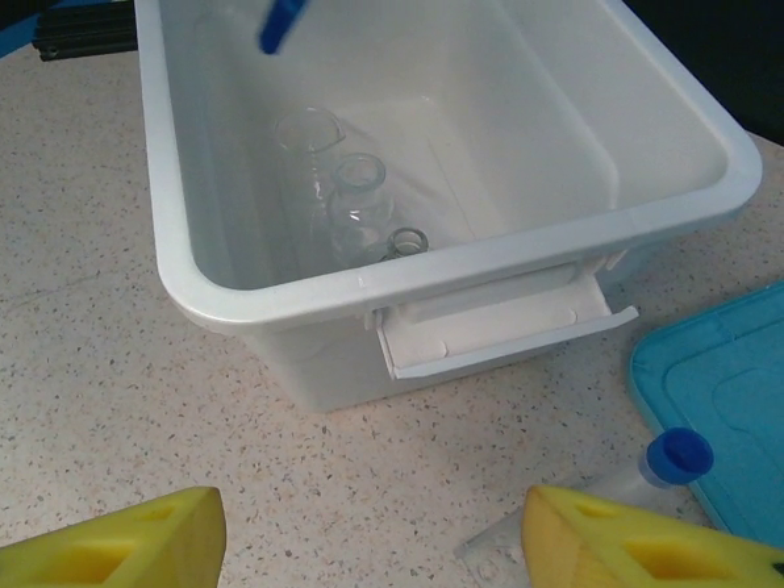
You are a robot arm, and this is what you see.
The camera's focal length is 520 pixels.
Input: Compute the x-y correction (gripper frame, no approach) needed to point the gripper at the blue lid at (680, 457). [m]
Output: right: 0.092 m / down: 0.031 m
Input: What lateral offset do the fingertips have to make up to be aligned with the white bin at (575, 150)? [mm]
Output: right: 118 mm
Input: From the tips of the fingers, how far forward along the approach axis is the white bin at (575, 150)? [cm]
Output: roughly 23.9 cm
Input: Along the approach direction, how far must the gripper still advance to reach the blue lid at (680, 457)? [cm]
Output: roughly 5.1 cm
